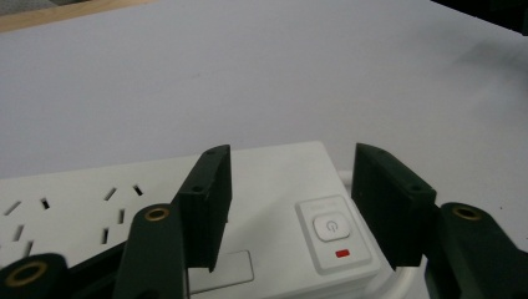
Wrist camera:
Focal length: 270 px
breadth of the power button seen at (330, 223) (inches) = 0.7
